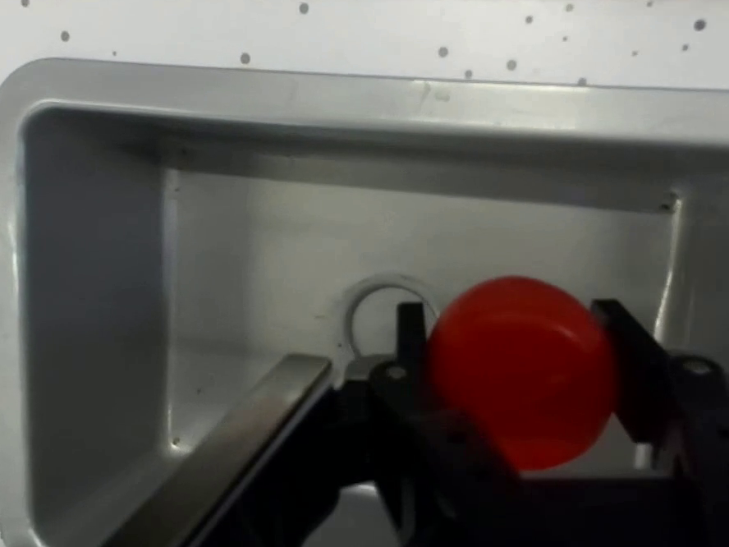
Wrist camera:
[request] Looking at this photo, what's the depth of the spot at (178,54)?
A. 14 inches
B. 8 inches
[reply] B
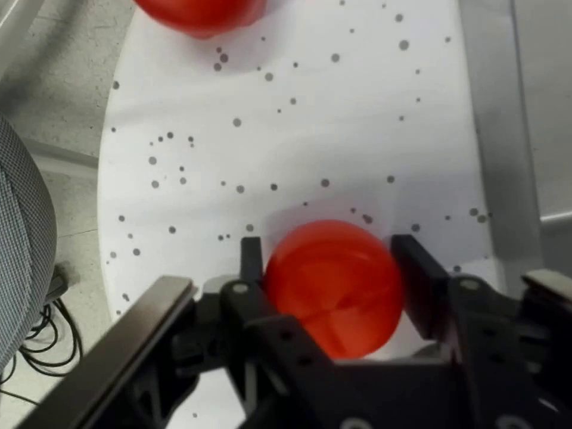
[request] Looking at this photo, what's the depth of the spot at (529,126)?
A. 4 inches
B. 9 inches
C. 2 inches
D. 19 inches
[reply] B
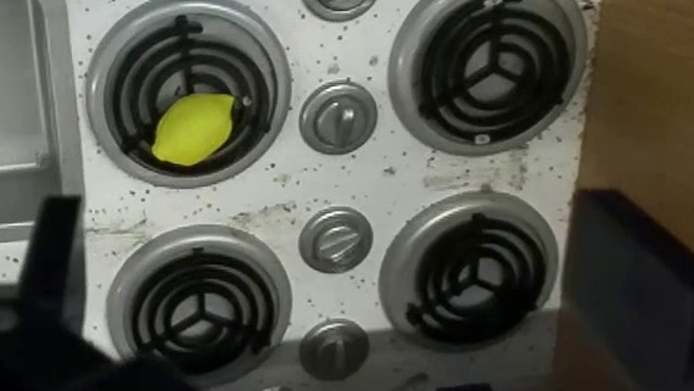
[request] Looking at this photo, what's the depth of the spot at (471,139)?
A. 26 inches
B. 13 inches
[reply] A
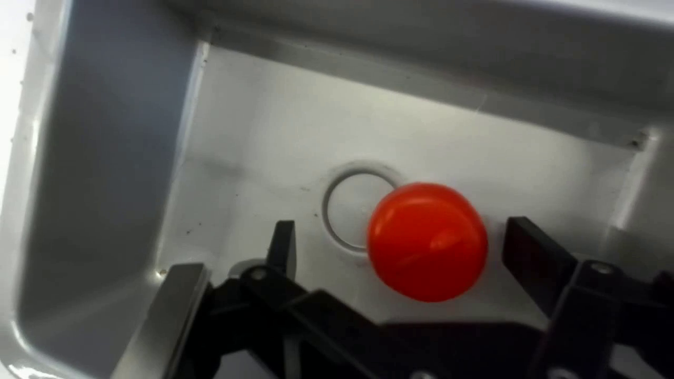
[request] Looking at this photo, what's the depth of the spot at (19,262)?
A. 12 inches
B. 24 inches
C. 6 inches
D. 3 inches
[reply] C
